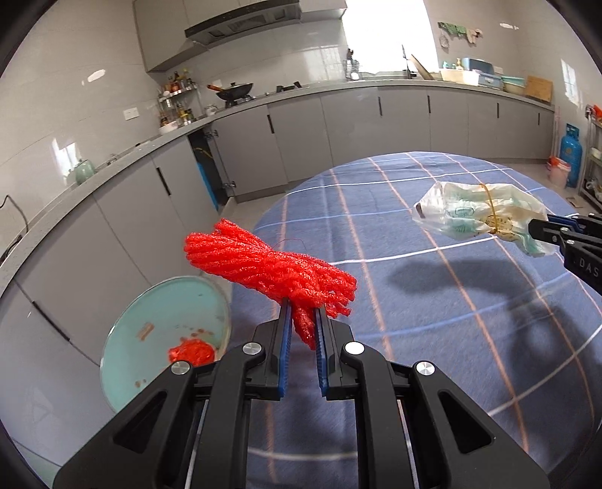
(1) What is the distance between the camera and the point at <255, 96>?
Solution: Around 179.4 centimeters.
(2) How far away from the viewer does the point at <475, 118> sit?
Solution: Roughly 137.2 centimeters.
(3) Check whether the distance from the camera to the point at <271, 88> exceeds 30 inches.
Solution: yes
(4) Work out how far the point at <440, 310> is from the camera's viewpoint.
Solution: 17.2 centimeters, roughly.
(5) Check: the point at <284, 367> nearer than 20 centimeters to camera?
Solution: yes
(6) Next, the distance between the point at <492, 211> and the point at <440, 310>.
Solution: Around 10.2 centimeters, point to point.
